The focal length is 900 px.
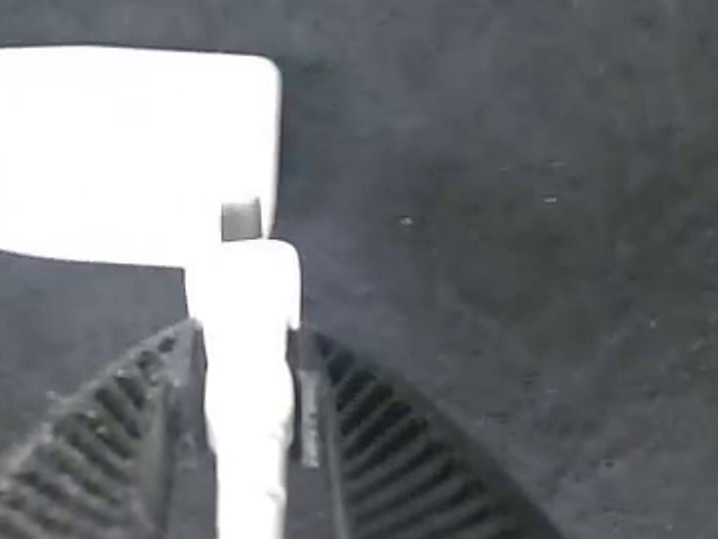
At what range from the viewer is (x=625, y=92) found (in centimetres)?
14.7

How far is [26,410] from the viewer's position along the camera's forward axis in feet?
0.575

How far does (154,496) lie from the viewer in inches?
3.92

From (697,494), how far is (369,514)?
112 millimetres

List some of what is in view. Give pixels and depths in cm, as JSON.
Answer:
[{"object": "socket", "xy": [110, 152], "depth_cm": 13.4}]

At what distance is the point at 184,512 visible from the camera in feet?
0.617

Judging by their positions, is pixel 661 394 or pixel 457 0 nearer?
pixel 457 0

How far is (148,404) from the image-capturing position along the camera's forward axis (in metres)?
0.112

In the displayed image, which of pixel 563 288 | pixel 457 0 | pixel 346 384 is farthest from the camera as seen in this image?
pixel 563 288

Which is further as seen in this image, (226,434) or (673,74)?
(673,74)

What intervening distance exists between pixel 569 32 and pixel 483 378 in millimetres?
65

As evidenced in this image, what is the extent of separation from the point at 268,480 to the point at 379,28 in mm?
71

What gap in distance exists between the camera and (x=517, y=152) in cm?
15.2

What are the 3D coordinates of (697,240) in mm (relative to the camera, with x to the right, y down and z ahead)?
(58, -5, 159)

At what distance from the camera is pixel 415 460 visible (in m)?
0.103

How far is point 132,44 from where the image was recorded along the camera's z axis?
0.465 feet

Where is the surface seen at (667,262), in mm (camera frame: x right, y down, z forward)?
(53, -1, 161)

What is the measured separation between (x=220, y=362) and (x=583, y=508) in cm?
9.5
